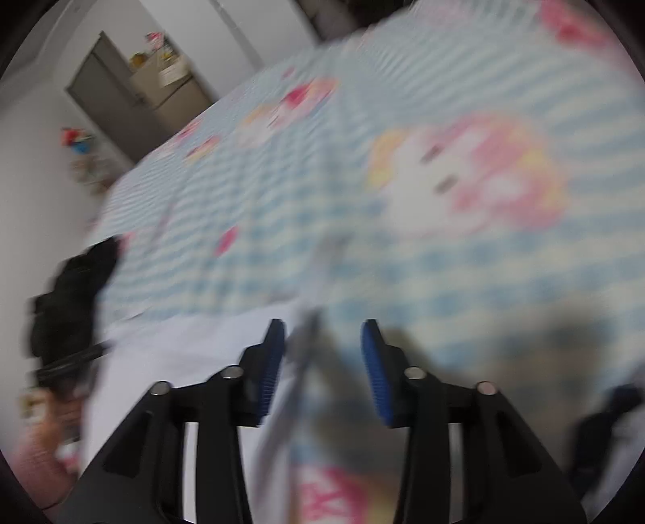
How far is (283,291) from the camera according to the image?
0.17m

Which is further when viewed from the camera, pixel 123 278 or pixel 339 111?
pixel 123 278

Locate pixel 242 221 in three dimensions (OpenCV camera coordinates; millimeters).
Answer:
(-79, -41, 239)

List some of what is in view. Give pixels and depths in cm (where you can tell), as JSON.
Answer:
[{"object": "dark garment", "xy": [605, 419]}, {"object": "white garment", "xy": [182, 355], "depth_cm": 17.7}]

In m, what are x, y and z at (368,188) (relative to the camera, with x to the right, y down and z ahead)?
(0.036, -0.055, 0.180)

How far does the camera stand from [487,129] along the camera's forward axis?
0.13 m

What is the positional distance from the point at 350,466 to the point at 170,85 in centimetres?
212.0

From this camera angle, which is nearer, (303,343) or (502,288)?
(502,288)

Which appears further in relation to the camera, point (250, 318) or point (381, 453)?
point (250, 318)

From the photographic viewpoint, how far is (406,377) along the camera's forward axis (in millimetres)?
75

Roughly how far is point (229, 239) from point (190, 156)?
45.6 cm

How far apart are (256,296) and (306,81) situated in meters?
0.47

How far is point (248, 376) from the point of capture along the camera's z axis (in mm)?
78

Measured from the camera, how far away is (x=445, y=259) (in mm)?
125

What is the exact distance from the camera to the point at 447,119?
0.16 m

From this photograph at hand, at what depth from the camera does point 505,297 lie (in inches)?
3.77

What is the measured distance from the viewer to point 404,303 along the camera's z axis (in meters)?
0.13

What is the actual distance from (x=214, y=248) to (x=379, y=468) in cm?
23.4
